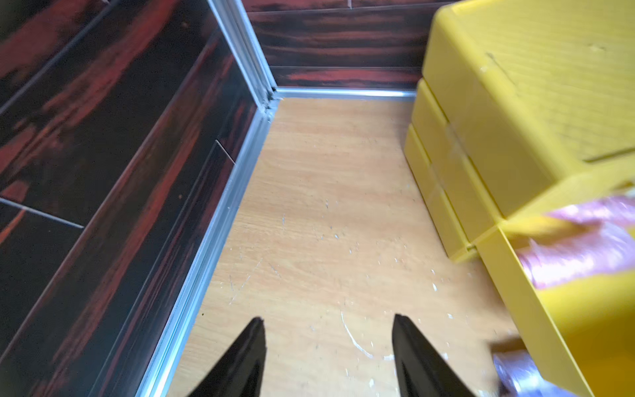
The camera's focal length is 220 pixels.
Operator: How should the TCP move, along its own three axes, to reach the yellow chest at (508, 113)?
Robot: 14.4 cm to the right; 6.7 cm up; 12.3 cm forward.
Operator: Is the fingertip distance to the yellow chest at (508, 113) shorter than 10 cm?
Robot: No.
